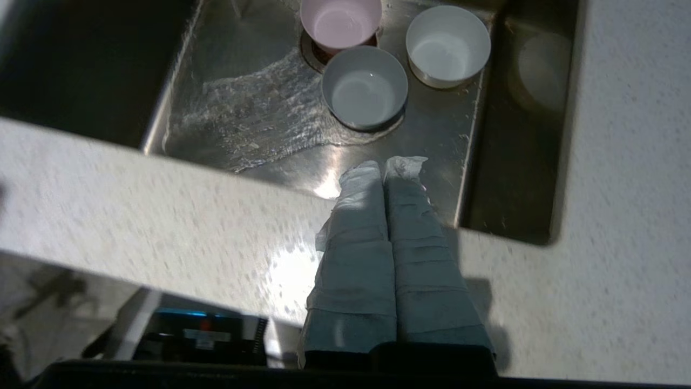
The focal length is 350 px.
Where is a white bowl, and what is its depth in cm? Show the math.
Pixel: (447, 37)
Edge pixels: (408, 53), (489, 39)
Size in pixels = √((489 - 408)² + (53 - 39)²) = 82 px
Real size ≈ 11.9 cm
Depth = focal length · real size / size in pixels = 350 · 11.9 / 82 = 50.8 cm
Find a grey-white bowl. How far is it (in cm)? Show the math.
Pixel: (365, 79)
Edge pixels: (346, 49), (384, 124)
Size in pixels = √((384 - 346)² + (124 - 49)²) = 84 px
Real size ≈ 11.8 cm
Depth = focal length · real size / size in pixels = 350 · 11.8 / 84 = 49.2 cm
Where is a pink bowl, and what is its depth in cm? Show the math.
Pixel: (339, 20)
Edge pixels: (304, 27), (377, 27)
Size in pixels = 377 - 304 = 73 px
Real size ≈ 11.1 cm
Depth = focal length · real size / size in pixels = 350 · 11.1 / 73 = 53.2 cm
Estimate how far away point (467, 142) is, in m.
0.511
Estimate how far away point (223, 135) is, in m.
0.515
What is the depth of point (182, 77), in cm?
53.6
